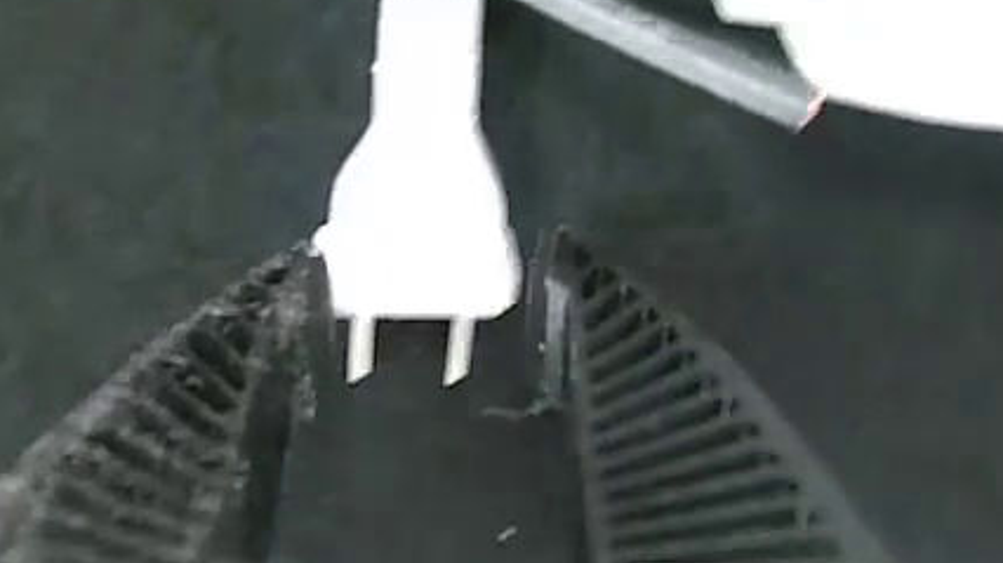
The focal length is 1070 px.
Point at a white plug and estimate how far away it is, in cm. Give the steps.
Pixel: (413, 241)
Endpoints: (334, 192), (495, 171)
Apparent span = sqrt((495 - 334)^2 + (192 - 171)^2) = 162 px
Actual span ≈ 1.9 cm
Depth = focal length * actual span / apparent span = 1070 * 1.9 / 162 = 12.5 cm
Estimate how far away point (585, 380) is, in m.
0.104
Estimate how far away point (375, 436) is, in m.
0.148
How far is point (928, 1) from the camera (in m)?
0.116
